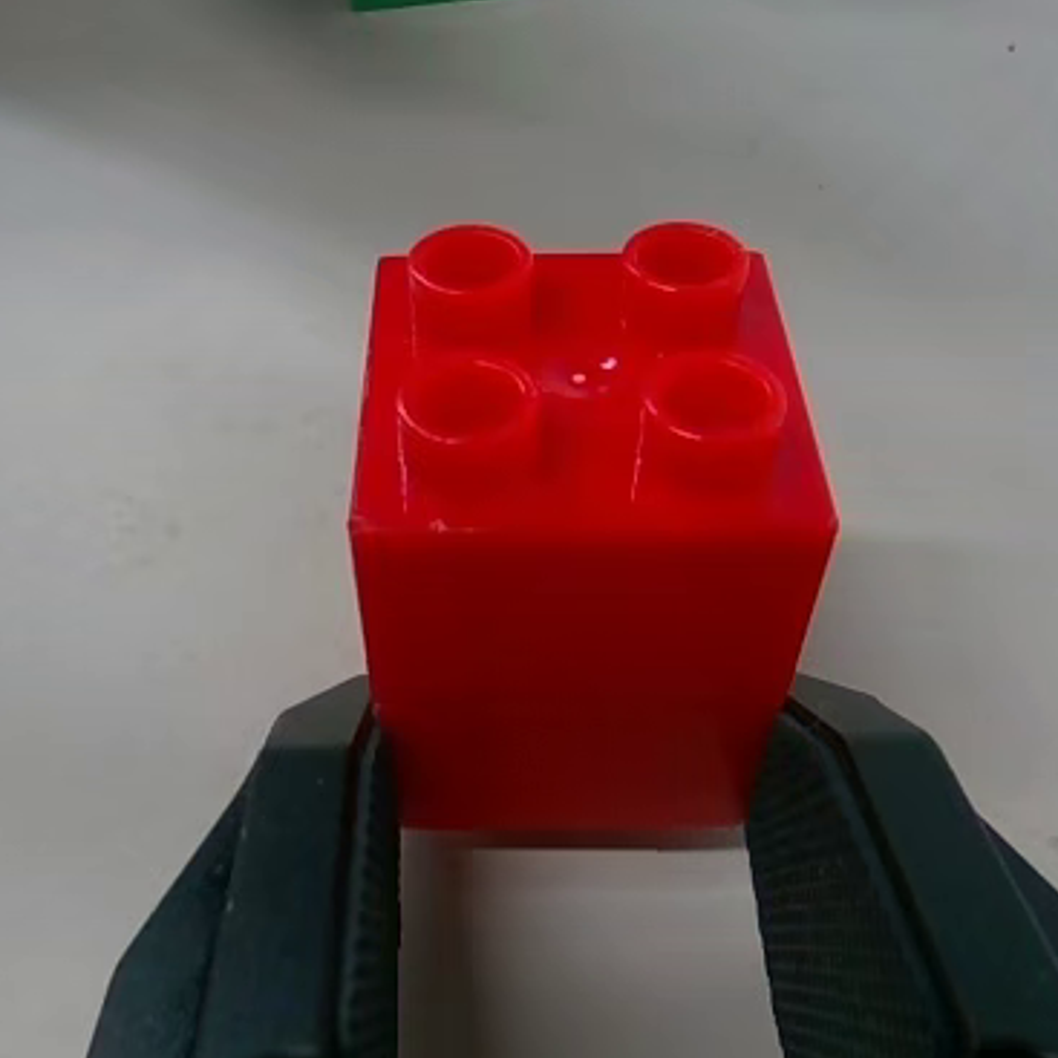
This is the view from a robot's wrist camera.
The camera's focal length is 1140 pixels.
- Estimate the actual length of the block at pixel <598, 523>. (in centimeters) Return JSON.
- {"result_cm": 4.6}
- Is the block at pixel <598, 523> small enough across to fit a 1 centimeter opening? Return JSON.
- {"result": false}
